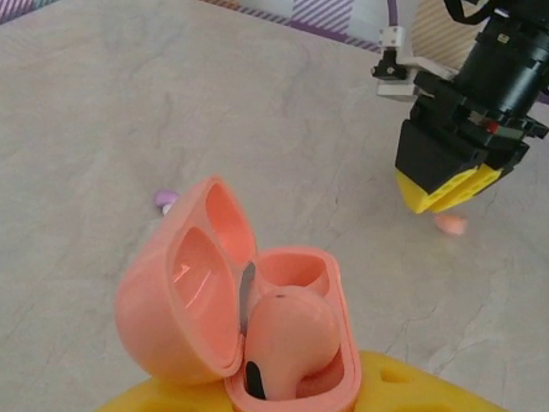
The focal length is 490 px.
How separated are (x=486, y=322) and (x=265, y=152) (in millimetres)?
239

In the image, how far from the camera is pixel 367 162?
18.23 inches

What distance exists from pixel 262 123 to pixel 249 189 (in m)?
0.10

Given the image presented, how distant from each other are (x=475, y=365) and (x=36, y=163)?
376 millimetres

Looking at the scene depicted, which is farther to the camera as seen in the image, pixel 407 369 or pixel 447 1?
pixel 447 1

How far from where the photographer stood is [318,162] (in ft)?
1.49

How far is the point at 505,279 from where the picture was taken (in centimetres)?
37.2

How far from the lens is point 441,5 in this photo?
62.4 cm

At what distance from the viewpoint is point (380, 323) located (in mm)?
331

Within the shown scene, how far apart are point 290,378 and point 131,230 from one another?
319 mm

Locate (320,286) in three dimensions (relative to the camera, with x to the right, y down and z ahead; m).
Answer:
(0.010, 0.018, 0.106)

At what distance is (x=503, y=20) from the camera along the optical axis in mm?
313

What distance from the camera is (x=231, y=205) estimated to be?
0.11 metres

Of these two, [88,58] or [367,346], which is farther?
[88,58]

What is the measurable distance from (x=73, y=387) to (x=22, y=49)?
0.42 m

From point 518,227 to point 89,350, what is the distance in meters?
0.35

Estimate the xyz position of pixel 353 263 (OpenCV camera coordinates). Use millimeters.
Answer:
(60, 44, 368)

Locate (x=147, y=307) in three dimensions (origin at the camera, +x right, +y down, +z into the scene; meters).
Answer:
(-0.017, 0.013, 0.064)

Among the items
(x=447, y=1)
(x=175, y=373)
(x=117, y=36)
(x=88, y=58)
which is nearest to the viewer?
(x=175, y=373)

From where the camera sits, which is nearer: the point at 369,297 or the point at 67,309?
the point at 67,309

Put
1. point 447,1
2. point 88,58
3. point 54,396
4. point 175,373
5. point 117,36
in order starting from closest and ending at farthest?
point 175,373
point 54,396
point 447,1
point 88,58
point 117,36

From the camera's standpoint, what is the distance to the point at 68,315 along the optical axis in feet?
1.03

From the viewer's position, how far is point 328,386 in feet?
0.24
